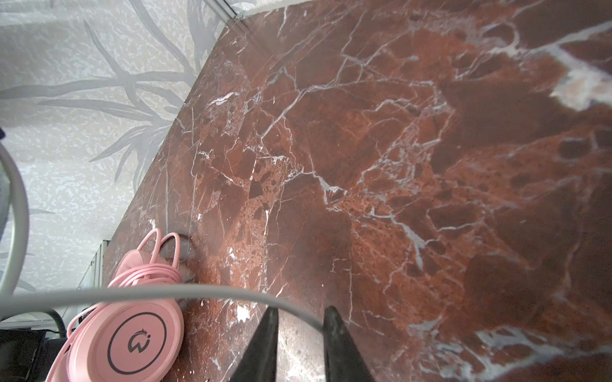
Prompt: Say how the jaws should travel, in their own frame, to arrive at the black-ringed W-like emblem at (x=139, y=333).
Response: 17.0 cm left, then 14.5 cm down, then 8.4 cm forward

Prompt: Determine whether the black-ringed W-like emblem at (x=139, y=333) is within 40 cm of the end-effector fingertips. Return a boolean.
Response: True

